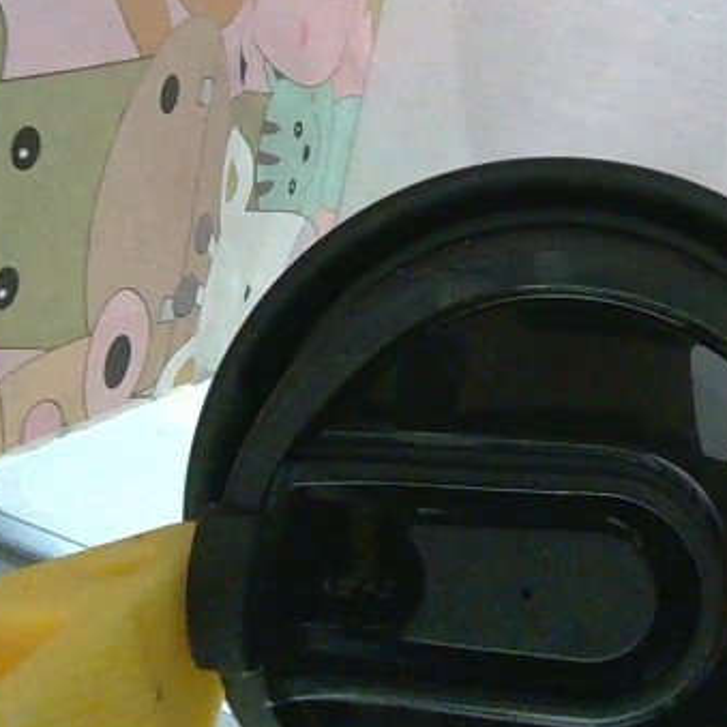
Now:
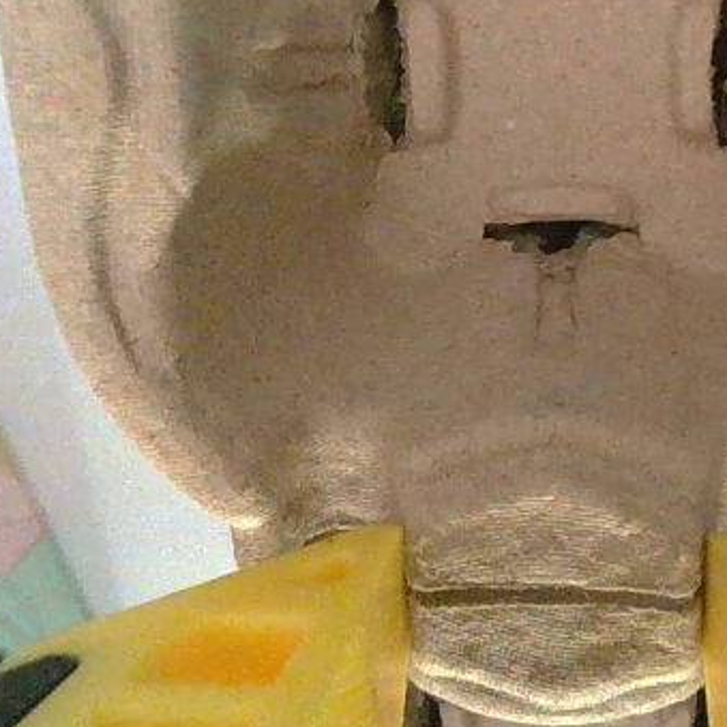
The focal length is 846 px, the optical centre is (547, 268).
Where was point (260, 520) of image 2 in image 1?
moved
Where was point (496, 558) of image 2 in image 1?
out of view
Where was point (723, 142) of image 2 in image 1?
out of view
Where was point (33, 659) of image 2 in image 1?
on the gripper
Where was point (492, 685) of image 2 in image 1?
out of view
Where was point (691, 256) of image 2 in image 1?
out of view
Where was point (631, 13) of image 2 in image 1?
out of view
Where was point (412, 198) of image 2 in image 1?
out of view
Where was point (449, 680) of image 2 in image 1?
out of view
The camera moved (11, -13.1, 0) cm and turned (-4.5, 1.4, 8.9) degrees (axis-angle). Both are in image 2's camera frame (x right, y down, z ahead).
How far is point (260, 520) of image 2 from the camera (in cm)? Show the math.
Same point in image 1: it moved, so can't triangulate
Depth by eye ≈ 9.2 cm
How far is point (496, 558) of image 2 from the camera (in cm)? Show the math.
Same point in image 1: out of view, so can't triangulate
Depth by eye ≈ 8.8 cm
